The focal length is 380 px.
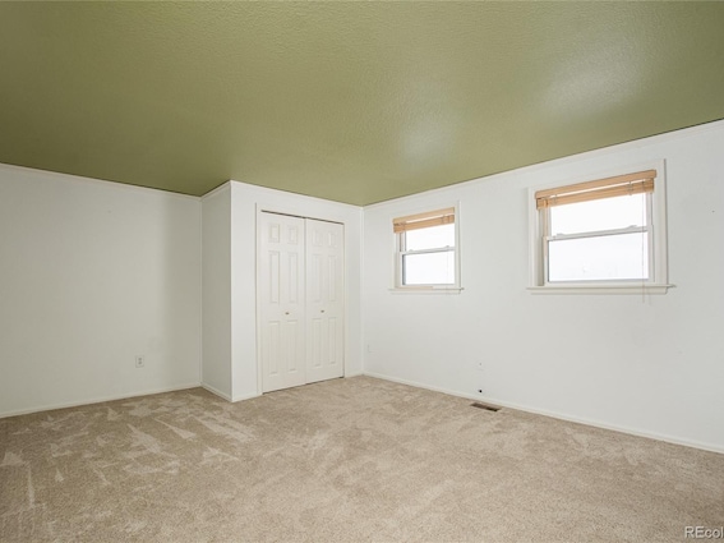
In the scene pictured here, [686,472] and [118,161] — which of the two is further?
[118,161]

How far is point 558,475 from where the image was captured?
2363mm

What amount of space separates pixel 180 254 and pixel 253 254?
107 centimetres

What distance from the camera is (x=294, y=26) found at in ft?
5.65

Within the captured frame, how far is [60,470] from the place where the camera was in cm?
245

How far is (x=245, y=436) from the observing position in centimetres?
303

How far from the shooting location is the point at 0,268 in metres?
3.54

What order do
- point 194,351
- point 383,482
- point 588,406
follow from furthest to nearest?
point 194,351
point 588,406
point 383,482

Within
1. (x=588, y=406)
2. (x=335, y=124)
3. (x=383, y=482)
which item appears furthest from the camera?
(x=588, y=406)

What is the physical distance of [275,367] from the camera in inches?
174

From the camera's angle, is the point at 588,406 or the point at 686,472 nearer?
the point at 686,472

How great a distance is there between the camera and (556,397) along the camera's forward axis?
11.3 ft

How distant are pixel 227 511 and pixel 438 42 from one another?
264 cm

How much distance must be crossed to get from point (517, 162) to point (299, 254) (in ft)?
8.70

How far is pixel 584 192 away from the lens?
340 centimetres

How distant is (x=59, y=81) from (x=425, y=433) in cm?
342

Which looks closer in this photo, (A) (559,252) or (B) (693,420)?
(B) (693,420)

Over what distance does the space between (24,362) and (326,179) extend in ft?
11.4

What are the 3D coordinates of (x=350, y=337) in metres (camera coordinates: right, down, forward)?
(-0.16, 0.92, 5.21)

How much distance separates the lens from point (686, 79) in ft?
7.26

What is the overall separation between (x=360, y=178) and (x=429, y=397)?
2.48 m

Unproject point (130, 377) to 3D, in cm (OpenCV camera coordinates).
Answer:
(-260, 119, 421)

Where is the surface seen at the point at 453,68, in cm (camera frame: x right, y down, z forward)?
(50, -111, 207)
